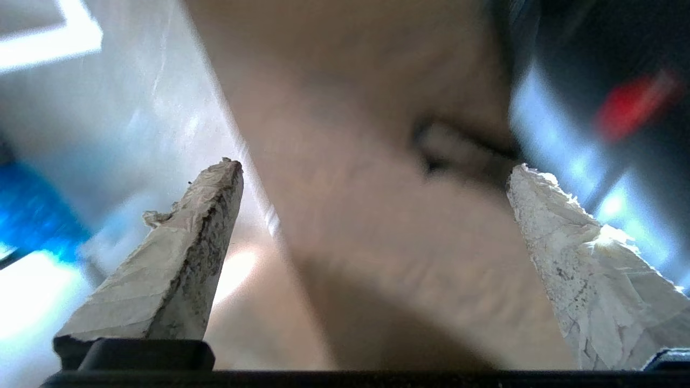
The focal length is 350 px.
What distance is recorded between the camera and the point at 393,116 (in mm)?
354

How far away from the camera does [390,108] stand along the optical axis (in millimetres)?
352

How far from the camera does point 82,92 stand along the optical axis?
0.757 metres

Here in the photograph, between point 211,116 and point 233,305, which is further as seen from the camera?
point 233,305

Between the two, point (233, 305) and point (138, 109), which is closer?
point (138, 109)

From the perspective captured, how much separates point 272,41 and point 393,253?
30.1 cm

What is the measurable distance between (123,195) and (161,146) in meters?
0.409

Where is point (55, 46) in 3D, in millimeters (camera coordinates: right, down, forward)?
(-296, -152, 351)

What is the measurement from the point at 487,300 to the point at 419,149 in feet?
0.684

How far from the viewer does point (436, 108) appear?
32.4 centimetres

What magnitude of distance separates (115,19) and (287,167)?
364 mm

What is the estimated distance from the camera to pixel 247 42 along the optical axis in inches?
16.21

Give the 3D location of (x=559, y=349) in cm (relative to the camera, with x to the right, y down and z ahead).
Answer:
(24.5, 17.7, 39.9)

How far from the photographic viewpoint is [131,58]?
0.571 meters

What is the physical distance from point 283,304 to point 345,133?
19.66 inches

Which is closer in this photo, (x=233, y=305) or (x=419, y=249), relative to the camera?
(x=419, y=249)

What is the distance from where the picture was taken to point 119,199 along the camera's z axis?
1.014 meters

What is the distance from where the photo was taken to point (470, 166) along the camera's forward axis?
0.337 m

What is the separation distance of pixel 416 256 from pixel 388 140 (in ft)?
0.531

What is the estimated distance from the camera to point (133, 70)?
585mm

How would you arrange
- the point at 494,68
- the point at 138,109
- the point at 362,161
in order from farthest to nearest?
the point at 138,109 → the point at 362,161 → the point at 494,68

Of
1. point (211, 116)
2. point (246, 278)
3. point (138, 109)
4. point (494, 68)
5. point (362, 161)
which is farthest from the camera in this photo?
point (246, 278)

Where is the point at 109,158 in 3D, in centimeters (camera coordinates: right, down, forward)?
(-60.9, -9.7, 88.6)
